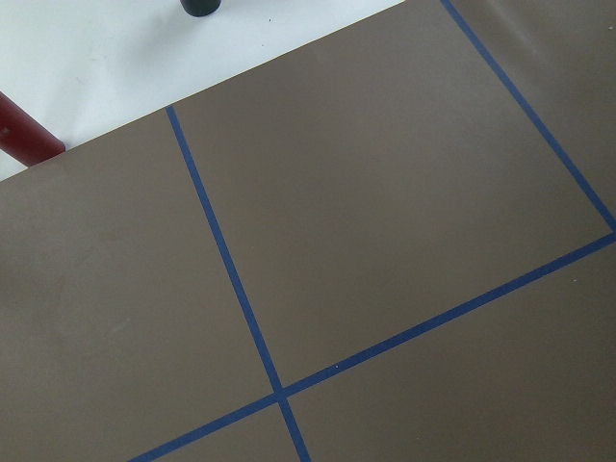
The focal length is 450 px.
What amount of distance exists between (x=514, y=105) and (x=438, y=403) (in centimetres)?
36.1

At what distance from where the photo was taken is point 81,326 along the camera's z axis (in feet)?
1.701

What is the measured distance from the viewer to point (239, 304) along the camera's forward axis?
0.505 m

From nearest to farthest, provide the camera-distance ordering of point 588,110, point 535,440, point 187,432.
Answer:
point 535,440
point 187,432
point 588,110

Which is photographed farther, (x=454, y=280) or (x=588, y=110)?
(x=588, y=110)

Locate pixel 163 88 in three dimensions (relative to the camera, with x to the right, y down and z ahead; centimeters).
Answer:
(-24.0, -24.1, 74.0)

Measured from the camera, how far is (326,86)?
0.584 meters

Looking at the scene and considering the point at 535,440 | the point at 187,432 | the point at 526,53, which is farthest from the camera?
the point at 526,53

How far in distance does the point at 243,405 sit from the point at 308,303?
0.414 feet

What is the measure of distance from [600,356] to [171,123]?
1.850 feet

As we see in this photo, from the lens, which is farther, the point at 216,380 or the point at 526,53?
the point at 526,53

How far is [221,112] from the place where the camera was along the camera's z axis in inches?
23.27

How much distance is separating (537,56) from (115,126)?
625 mm

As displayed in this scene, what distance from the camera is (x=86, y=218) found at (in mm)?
564

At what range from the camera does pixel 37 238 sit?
56.3cm

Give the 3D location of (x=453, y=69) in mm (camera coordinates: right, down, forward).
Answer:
(185, -209, 570)

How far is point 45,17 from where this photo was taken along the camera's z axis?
0.824 metres

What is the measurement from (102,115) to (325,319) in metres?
0.521

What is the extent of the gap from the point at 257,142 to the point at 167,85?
0.273 m

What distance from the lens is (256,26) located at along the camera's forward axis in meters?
0.759

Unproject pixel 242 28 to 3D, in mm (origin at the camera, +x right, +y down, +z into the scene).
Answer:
(-113, -350, 762)

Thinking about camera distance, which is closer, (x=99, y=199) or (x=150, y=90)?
(x=99, y=199)

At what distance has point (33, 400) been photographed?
49.7 cm
